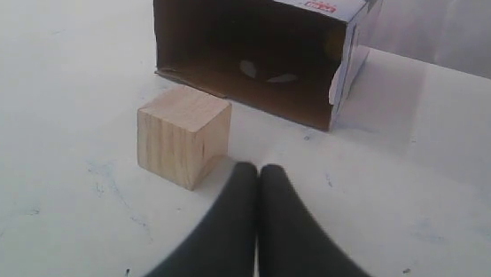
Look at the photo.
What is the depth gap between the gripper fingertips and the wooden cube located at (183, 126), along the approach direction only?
Something like 22.1 centimetres.
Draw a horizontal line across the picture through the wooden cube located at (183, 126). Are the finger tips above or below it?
The finger tips appear below the wooden cube located at (183, 126) in the picture.
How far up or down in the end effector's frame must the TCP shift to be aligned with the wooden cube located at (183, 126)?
It's 8.8 centimetres down in the gripper's frame.
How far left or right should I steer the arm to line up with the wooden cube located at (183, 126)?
5.8 centimetres to the left, more or less.
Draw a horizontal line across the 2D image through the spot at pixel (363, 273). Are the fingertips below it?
No.
